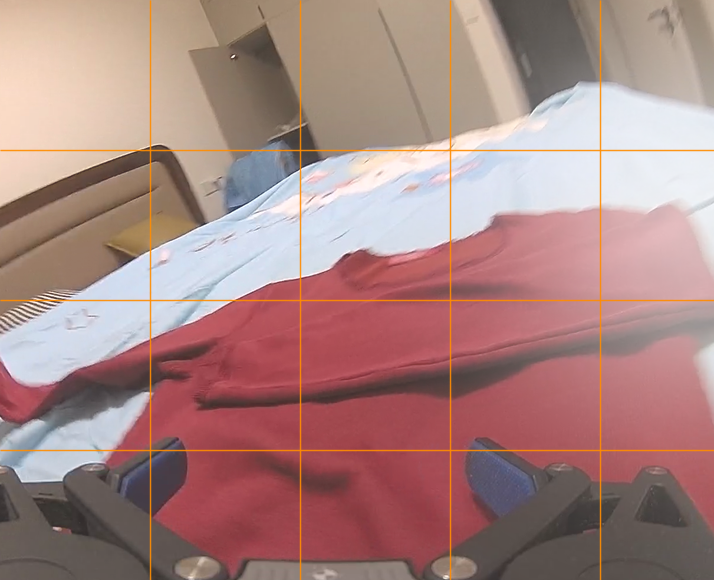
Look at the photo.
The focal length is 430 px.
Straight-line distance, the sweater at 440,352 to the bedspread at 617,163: 45.3 cm.
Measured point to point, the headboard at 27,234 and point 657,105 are 218.5 cm apart.
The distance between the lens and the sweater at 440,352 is 25.2 cm.
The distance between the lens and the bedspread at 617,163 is 50.6 cm.
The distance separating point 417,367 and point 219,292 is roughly 45.0 cm.
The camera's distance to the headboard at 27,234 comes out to 149.2 cm.
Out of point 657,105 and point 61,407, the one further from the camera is point 657,105.
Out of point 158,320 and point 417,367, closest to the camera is point 417,367.
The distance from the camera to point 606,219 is 33.2 cm.
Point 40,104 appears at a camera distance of 177.2 cm.
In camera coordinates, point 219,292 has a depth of 62.4 cm.
